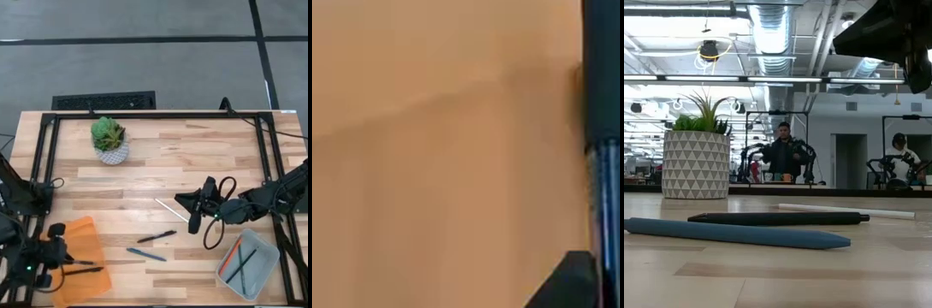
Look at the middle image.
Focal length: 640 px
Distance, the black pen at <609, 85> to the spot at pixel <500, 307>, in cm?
About 11.0 centimetres.
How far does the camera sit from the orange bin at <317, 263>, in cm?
It's roughly 20.5 centimetres from the lens.
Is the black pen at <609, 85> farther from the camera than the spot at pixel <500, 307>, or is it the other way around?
The spot at pixel <500, 307> is farther.
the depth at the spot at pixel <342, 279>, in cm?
Maybe 20.3 centimetres.
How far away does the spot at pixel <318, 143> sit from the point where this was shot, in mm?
217 millimetres, roughly.
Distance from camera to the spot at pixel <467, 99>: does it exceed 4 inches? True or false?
True
